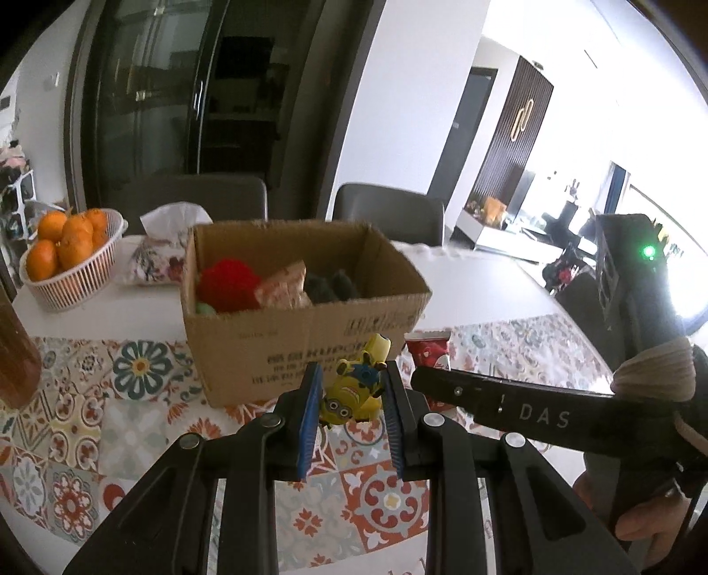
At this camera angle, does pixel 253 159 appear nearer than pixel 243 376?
No

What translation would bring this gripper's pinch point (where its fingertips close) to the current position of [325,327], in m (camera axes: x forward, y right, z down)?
(0.109, -0.022, -0.011)

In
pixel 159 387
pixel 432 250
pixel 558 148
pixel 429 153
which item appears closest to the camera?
pixel 159 387

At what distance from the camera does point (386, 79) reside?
101.3 cm

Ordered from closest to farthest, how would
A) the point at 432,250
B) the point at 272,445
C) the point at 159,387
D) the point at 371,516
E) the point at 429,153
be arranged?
the point at 272,445
the point at 371,516
the point at 159,387
the point at 432,250
the point at 429,153

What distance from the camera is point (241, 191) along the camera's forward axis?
526 millimetres

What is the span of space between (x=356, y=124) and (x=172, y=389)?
135.8 cm

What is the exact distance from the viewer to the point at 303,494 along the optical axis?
0.223m

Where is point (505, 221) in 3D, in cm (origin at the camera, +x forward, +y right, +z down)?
(254.4, 169.2, -86.5)

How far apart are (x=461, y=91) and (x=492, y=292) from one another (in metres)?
1.292

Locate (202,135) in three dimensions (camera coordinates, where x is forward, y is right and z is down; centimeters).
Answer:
(105.0, -76.0, -84.9)

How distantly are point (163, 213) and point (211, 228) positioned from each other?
0.172m

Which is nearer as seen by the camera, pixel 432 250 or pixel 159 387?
pixel 159 387

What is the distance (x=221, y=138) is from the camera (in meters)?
2.455

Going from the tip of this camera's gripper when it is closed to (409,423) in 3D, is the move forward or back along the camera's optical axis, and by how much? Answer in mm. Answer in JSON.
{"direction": "back", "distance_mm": 50}

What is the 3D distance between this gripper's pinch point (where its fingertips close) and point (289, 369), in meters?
0.150

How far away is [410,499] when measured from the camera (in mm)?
238

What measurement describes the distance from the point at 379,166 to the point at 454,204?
179.9cm

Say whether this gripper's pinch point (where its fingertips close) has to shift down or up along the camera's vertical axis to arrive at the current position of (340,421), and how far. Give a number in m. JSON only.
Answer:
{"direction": "down", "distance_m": 0.023}

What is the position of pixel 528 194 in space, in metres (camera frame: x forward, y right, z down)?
(2.640, 2.179, -1.309)

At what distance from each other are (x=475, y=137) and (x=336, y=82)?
78.77 inches

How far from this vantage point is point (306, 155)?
1.422 metres

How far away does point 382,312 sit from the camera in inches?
10.10

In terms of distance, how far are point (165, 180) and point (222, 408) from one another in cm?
50.3

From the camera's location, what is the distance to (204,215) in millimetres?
374

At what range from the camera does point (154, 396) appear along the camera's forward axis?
249 mm
